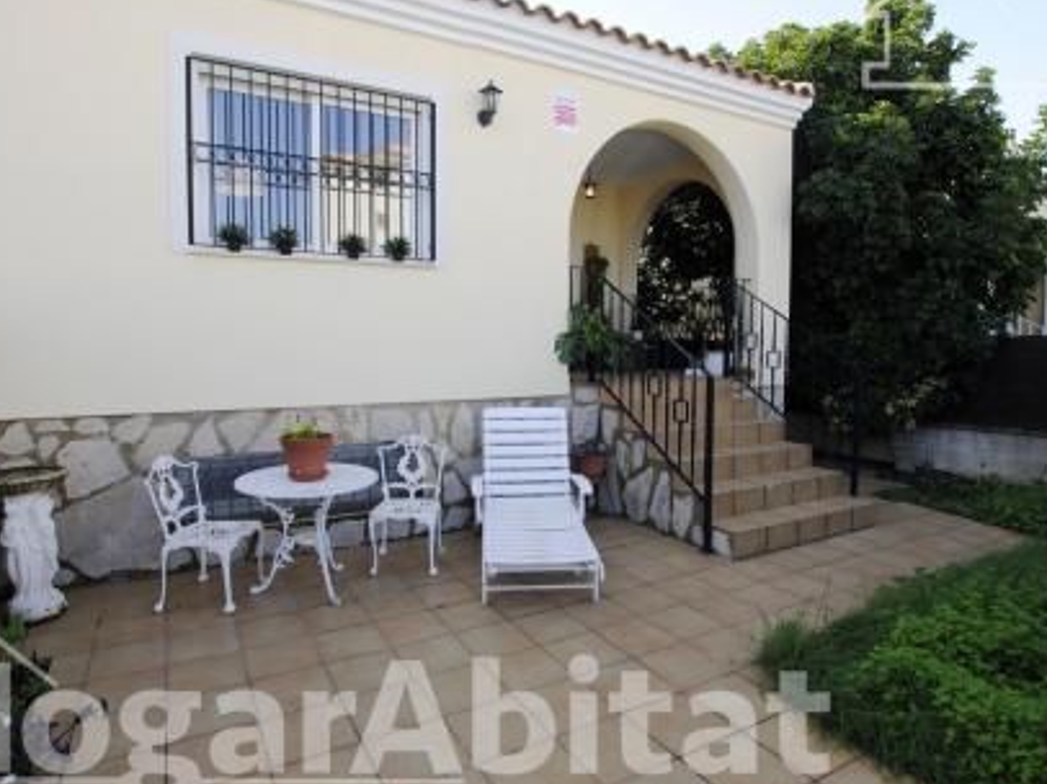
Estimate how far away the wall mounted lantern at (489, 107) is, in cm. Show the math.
Endpoints: (494, 81), (480, 127)
Real size ~ 36.6 cm
Size in pixels = sqrt((494 - 480)**2 + (127 - 81)**2) = 48 px
Focal length ~ 680 px
Distance from the camera = focal length * real size / size in pixels = 680 * 36.6 / 48 = 518.5 cm
